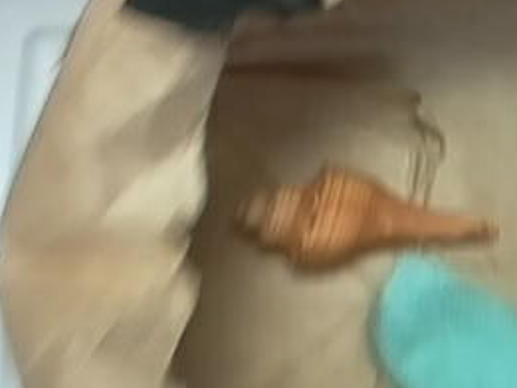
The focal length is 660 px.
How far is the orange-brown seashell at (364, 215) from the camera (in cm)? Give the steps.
Actual span ≈ 2.6 cm
Edge pixels: (357, 171), (371, 251)
Span in pixels = √((371 − 357)² + (251 − 171)²) = 81 px
Depth = focal length × actual span ÷ span in pixels = 660 × 2.6 ÷ 81 = 21.2 cm
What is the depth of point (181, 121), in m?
0.129
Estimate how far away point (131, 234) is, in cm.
13.3
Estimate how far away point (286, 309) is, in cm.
22.9
